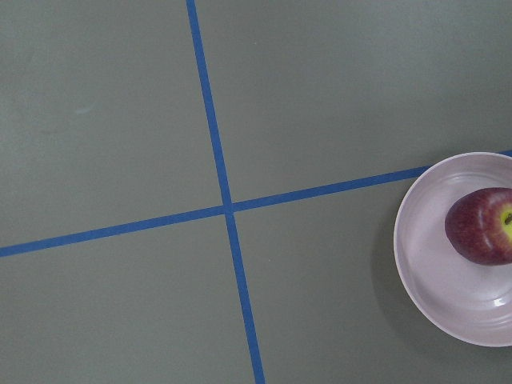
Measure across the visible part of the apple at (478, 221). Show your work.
Real size ≈ 7.1 cm
Endpoints: (478, 190), (478, 263)
Apparent size = 263 − 190 = 73 px
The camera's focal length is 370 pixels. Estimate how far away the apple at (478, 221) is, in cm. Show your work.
Depth = focal length × real size / apparent size = 370 × 7.1 / 73 = 36.0 cm
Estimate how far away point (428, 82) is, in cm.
43.4
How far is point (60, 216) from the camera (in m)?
0.410
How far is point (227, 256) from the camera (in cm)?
40.7
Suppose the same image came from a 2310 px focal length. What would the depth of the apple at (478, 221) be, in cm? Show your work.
Depth = focal length × real size / apparent size = 2310 × 7.1 / 73 = 224.7 cm
